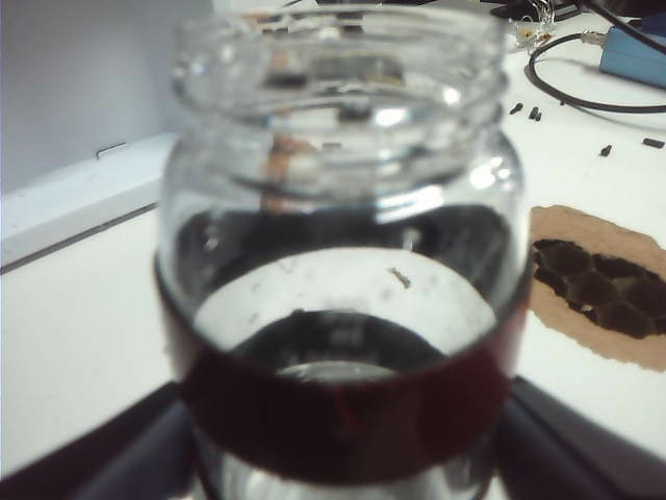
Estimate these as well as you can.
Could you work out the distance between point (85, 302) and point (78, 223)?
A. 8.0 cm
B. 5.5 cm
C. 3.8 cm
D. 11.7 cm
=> B. 5.5 cm
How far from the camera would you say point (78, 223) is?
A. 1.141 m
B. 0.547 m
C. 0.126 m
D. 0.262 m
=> D. 0.262 m
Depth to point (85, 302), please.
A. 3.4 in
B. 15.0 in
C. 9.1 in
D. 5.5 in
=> C. 9.1 in
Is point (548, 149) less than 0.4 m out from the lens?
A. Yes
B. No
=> A. Yes
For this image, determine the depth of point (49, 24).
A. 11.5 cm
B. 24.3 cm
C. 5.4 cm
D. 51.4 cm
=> B. 24.3 cm
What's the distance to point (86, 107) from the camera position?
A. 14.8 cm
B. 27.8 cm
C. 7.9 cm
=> B. 27.8 cm
